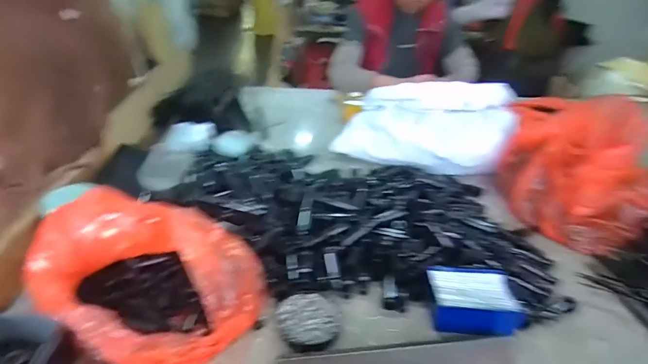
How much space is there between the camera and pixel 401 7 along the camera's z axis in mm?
1437

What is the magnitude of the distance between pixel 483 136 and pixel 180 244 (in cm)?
65.3

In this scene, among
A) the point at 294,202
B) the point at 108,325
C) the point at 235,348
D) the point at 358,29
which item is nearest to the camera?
the point at 108,325

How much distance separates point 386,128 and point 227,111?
449 millimetres

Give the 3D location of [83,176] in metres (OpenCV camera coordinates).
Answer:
(-0.391, -0.008, 0.636)

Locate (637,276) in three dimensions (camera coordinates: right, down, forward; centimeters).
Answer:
(53.5, 16.2, 66.6)

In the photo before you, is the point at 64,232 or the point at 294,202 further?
the point at 294,202

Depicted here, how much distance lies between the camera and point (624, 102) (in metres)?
0.794

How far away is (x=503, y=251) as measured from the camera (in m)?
0.638

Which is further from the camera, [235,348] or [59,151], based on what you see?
[59,151]

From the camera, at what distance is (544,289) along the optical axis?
59.7 centimetres

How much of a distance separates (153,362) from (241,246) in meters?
0.165

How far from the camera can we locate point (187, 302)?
508 millimetres

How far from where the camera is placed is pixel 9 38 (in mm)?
539

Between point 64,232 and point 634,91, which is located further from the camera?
point 634,91

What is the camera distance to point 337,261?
558 millimetres

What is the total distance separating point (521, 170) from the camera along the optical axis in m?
0.782

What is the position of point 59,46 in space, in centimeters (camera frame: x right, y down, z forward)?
(-40.0, -20.5, 59.0)

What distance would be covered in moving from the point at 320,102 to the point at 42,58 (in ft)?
2.867

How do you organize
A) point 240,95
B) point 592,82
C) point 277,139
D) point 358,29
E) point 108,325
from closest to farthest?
point 108,325 → point 277,139 → point 240,95 → point 358,29 → point 592,82

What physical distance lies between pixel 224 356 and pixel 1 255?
0.279m

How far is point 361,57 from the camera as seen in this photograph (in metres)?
1.497

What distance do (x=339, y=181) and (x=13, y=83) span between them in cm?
51.5
